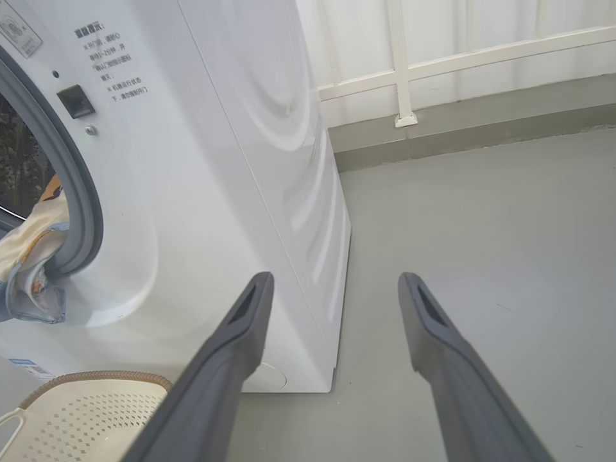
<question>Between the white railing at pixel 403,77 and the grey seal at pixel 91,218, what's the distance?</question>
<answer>Approx. 821 mm</answer>
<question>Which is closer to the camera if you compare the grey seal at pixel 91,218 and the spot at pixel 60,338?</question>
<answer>The grey seal at pixel 91,218</answer>
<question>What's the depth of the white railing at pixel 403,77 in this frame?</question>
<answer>Approx. 841 mm</answer>
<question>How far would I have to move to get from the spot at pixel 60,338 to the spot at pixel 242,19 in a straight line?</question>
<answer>Approx. 486 mm</answer>
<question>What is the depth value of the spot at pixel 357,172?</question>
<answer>Approx. 953 mm</answer>
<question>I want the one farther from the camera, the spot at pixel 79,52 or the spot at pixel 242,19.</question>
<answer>The spot at pixel 242,19</answer>
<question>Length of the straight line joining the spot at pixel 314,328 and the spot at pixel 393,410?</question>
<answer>Approx. 155 mm</answer>
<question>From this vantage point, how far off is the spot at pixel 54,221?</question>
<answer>Approx. 352 mm</answer>
